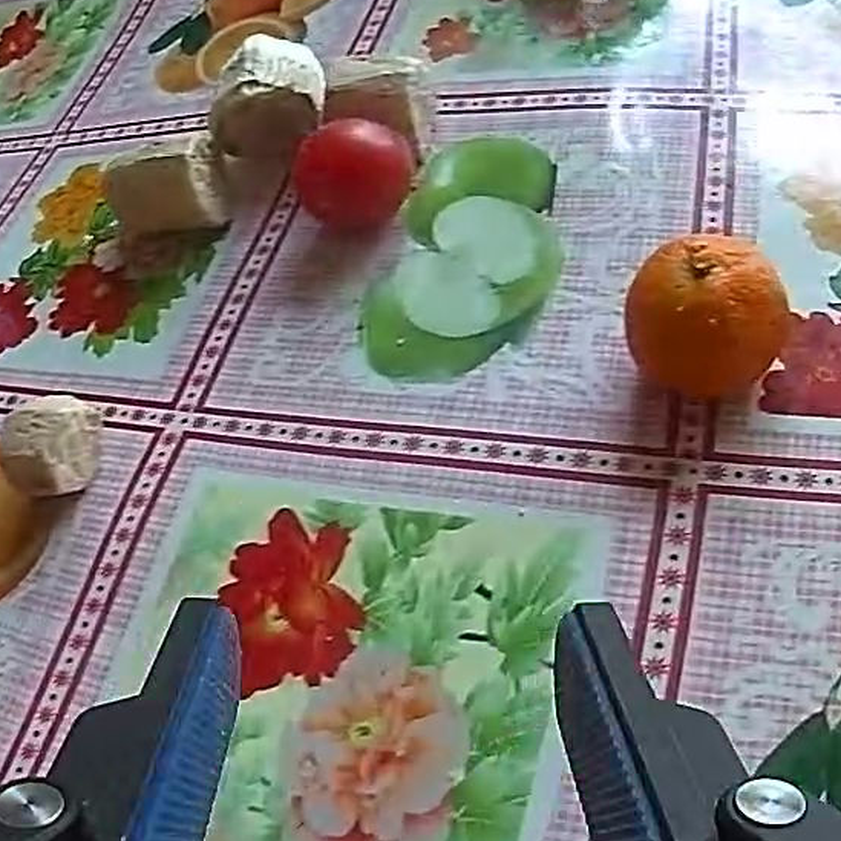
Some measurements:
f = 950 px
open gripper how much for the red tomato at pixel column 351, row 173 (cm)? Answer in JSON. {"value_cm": 3.3}
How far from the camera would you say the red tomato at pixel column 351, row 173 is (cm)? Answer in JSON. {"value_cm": 24.4}
